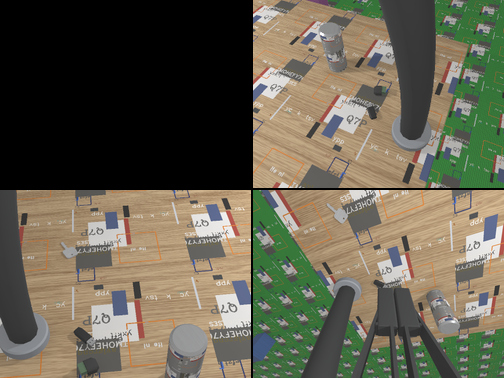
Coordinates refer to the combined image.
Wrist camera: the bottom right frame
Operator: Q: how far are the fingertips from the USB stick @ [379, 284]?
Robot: About 0.339 meters straight-line.
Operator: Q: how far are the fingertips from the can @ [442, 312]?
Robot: About 0.323 meters straight-line.
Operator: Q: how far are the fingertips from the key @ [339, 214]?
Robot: About 0.310 meters straight-line.
